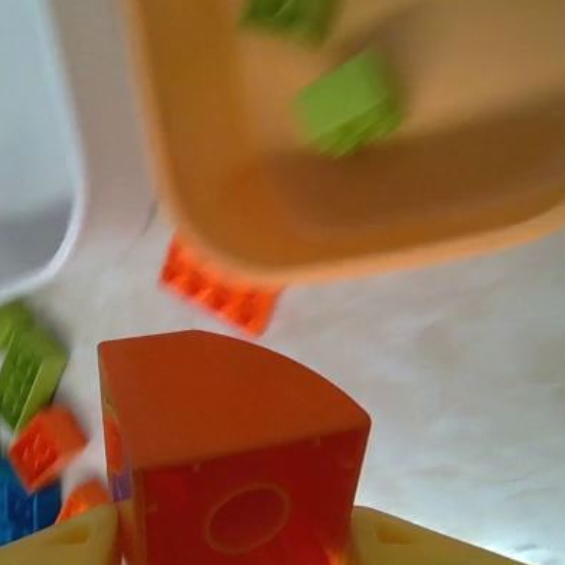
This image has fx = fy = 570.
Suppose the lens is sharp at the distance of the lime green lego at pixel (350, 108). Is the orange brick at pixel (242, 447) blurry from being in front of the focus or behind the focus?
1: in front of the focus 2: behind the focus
1: in front of the focus
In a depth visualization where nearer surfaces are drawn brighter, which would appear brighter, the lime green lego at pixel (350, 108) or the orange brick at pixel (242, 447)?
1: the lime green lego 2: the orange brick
2: the orange brick
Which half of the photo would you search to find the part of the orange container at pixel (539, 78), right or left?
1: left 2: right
2: right
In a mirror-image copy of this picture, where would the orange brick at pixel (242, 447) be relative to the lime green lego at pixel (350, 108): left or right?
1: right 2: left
1: right
